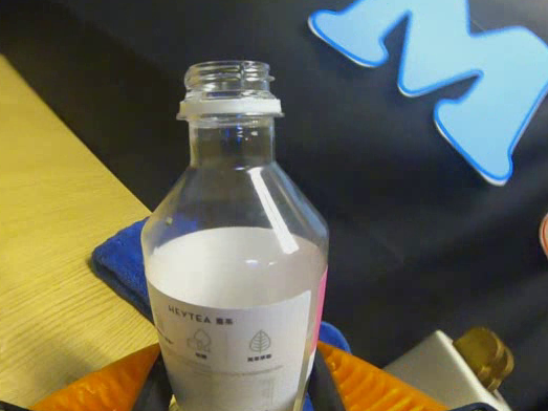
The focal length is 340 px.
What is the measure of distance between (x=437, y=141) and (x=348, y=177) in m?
0.131

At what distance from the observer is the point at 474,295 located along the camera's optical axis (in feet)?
1.359

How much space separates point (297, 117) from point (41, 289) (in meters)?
0.335

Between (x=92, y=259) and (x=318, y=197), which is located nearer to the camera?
(x=92, y=259)

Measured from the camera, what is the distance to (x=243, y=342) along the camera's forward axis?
3.32 inches

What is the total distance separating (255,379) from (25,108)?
1.860ft

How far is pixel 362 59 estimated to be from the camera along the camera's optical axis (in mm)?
368

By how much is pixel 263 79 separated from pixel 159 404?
0.431ft

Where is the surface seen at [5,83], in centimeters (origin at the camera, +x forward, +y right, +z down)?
(40.5, -46.4, -24.9)

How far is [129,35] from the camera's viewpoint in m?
0.371

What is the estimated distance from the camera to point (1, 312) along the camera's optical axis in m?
0.159

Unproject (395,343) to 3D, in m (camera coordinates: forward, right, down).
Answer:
(0.428, 0.183, 0.226)

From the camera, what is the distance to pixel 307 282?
0.302 feet

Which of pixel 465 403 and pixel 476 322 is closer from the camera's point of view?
pixel 465 403

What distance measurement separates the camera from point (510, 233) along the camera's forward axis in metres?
0.398

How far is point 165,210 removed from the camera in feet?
0.311

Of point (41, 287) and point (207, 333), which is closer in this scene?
point (207, 333)
